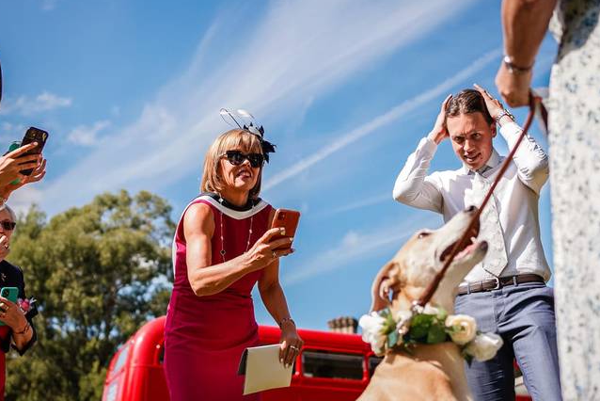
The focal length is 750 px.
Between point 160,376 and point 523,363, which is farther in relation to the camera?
point 160,376

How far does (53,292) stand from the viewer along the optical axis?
32.1 meters

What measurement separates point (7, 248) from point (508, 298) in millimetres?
3145

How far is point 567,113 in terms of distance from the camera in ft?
7.92

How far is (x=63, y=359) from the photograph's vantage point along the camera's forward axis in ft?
102

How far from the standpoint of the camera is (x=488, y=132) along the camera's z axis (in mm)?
4722

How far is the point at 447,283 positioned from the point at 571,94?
60.1 inches

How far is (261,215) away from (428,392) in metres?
1.56

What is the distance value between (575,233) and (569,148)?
28 centimetres

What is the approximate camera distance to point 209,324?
4.00 metres

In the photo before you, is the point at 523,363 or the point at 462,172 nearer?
the point at 523,363

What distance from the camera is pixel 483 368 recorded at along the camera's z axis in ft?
13.1

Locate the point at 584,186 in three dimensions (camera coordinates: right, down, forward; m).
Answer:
(0.87, -0.04, 2.29)

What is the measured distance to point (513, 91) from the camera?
108 inches

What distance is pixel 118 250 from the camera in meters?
33.4

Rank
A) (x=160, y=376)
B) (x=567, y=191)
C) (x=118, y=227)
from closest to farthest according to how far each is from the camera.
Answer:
(x=567, y=191) → (x=160, y=376) → (x=118, y=227)

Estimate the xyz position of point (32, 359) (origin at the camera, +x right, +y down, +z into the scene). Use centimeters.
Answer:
(-1069, 634, 3012)

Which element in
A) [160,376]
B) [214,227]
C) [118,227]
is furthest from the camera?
[118,227]

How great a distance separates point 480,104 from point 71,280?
99.7ft

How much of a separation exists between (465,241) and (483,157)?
1151 mm

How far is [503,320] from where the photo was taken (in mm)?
4038

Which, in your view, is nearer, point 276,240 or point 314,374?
point 276,240

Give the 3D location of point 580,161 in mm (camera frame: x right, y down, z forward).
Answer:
(870, -121, 2313)
